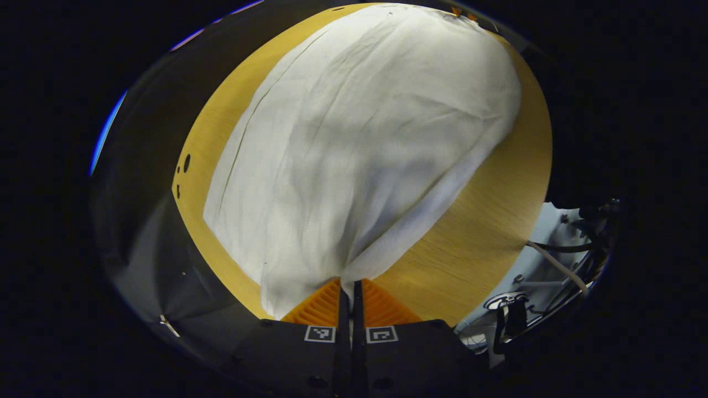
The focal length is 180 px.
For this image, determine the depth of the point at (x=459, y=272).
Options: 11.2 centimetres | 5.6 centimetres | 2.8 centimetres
11.2 centimetres
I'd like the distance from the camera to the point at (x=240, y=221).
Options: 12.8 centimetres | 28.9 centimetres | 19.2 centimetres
19.2 centimetres
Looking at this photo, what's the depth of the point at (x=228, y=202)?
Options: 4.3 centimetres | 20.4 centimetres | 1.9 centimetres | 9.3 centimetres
20.4 centimetres
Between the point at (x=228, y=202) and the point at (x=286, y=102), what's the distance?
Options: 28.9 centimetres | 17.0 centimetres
17.0 centimetres
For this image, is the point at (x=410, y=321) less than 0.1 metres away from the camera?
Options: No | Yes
Yes
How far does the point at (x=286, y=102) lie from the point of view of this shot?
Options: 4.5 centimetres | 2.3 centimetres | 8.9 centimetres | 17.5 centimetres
17.5 centimetres
